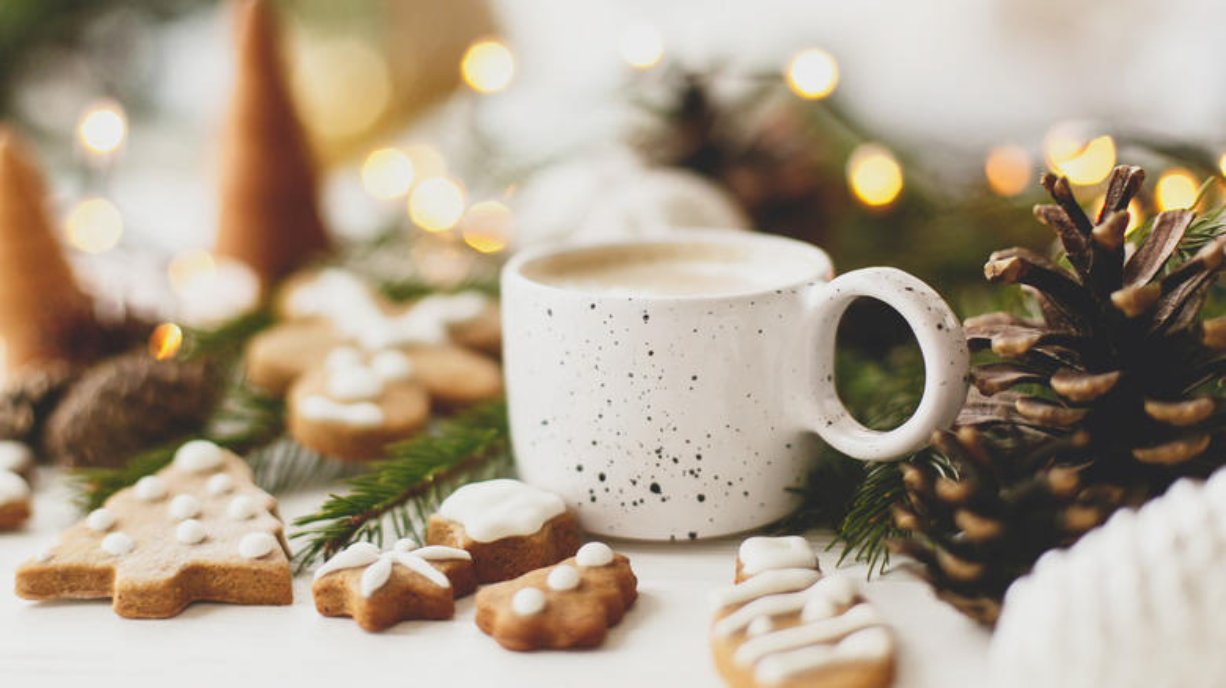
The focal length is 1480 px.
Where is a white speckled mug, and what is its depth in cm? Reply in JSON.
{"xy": [697, 376], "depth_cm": 37.6}
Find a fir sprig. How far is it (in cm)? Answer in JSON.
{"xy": [407, 484], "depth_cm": 40.5}
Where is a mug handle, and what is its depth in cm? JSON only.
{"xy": [931, 349], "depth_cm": 35.9}
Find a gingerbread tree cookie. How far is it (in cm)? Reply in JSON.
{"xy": [173, 544], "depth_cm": 37.7}
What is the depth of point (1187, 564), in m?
0.304
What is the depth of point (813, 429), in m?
0.386
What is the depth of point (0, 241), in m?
0.491
